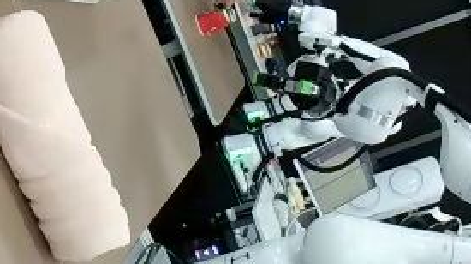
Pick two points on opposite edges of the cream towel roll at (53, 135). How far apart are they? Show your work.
Physical size ≈ 7.1 cm
Opposite edges: (6, 156), (83, 123)
Apparent size = sqrt((83 - 6)^2 + (156 - 123)^2) = 84 px
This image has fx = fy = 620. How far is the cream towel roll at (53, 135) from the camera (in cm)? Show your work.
Distance from the camera = focal length * physical size / apparent size = 620 * 7.1 / 84 = 52.4 cm
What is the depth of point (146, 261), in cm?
111.3
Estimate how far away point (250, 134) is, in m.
2.297
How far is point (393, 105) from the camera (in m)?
1.143
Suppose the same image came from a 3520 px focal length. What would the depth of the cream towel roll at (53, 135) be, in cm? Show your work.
Distance from the camera = focal length * physical size / apparent size = 3520 * 7.1 / 84 = 297.5 cm
